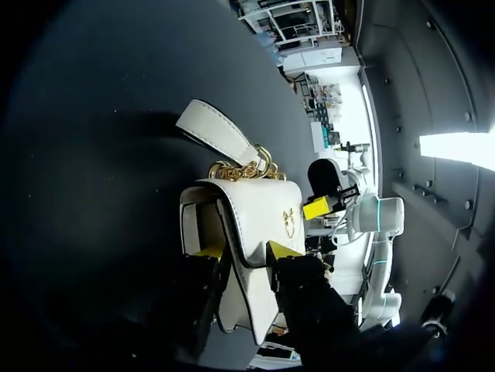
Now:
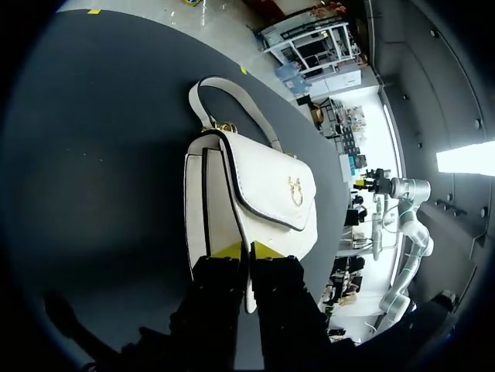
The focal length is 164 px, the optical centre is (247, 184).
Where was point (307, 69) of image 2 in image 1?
[283, 40]
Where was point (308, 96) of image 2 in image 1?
[281, 67]
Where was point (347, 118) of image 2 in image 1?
[322, 94]
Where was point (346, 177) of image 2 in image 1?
[317, 147]
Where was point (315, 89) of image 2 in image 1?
[290, 62]
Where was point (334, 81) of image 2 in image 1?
[311, 56]
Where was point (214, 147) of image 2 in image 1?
moved
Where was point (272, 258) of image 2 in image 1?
on the gripper
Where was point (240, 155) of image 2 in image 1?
moved
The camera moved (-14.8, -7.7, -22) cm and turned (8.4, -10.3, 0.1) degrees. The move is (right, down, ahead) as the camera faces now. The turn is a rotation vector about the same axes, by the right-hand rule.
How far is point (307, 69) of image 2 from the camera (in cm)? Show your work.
In image 1: (283, 40)
Lens distortion: too large to triangulate
Estimated depth ~ 298.7 cm
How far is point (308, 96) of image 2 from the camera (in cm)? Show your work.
In image 1: (281, 67)
Lens distortion: too large to triangulate
Estimated depth ~ 357.8 cm
